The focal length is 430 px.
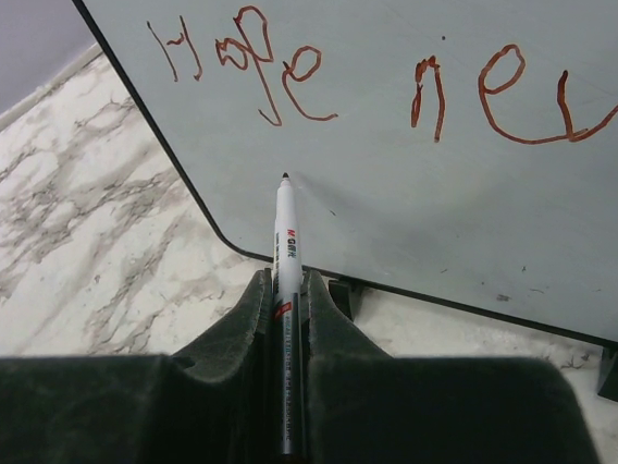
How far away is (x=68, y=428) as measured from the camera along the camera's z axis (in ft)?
0.103

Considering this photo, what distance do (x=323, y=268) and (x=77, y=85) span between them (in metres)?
0.420

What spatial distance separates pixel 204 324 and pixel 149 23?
0.208 m

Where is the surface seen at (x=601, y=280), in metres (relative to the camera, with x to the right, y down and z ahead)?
(0.113, 0.019, 0.163)

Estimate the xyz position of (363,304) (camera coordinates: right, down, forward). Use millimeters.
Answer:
(35, 46, 271)

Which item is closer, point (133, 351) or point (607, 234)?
point (607, 234)

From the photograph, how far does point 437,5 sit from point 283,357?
101 millimetres

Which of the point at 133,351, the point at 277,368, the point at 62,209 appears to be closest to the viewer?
the point at 277,368

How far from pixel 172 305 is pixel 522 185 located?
0.885 feet

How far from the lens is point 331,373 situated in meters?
0.034

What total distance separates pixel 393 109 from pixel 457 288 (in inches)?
4.16

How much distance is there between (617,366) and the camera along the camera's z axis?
0.619ft

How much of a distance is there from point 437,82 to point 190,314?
255 mm

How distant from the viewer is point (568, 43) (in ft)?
0.342

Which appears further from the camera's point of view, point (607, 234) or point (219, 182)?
point (219, 182)

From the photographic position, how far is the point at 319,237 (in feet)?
0.787

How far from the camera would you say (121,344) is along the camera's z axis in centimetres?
34.1

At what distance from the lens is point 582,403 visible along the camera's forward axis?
8.24 inches

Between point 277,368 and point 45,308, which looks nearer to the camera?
point 277,368

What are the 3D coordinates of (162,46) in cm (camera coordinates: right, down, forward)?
(-6.4, -8.1, 18.5)

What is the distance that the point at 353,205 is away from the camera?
203mm

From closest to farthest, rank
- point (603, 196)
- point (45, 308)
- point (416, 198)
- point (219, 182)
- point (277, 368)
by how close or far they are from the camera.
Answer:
point (277, 368) → point (603, 196) → point (416, 198) → point (219, 182) → point (45, 308)

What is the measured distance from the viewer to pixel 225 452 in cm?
6.2
